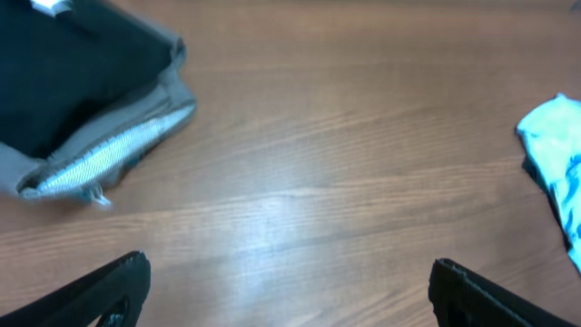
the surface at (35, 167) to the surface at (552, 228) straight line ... 73.8 centimeters
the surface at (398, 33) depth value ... 59.8 centimeters
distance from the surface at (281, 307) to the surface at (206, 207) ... 16.0 centimeters
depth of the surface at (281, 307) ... 37.0 centimeters
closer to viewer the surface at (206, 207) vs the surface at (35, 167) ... the surface at (35, 167)
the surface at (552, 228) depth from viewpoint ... 50.7 centimeters
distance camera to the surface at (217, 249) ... 37.7 centimeters
